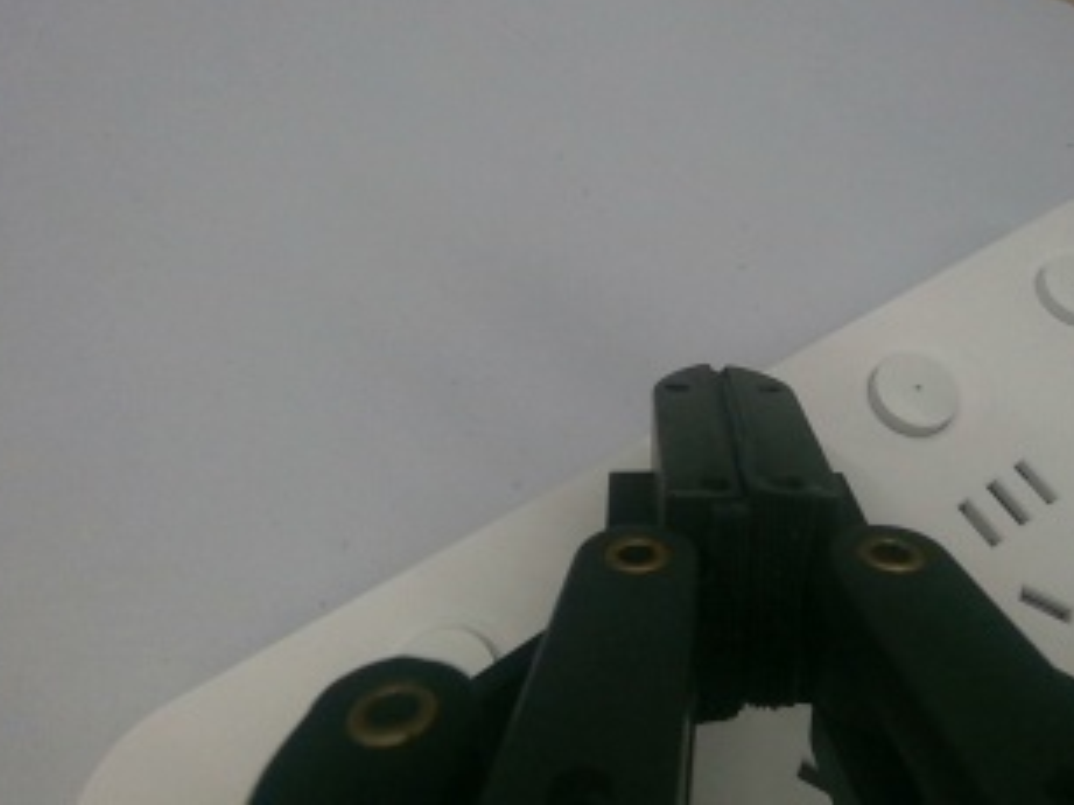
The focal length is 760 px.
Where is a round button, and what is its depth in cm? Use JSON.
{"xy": [914, 390], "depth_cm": 12.2}
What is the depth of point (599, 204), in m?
0.180
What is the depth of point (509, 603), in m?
0.102
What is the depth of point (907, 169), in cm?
19.3
